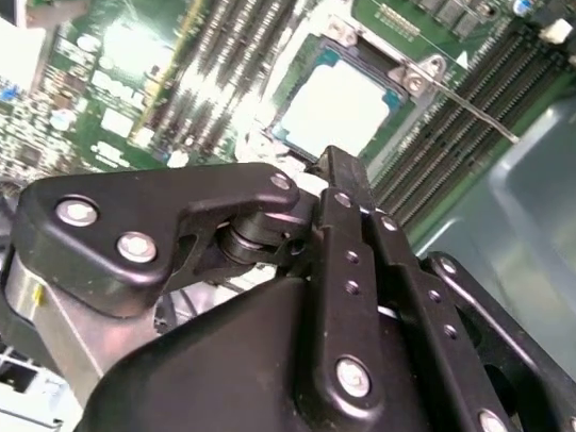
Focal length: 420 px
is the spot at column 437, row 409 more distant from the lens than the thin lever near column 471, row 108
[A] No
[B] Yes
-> A
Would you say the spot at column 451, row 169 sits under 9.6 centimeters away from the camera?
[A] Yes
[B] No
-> B
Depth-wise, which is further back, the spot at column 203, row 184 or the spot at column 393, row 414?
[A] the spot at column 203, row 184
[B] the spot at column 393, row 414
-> A
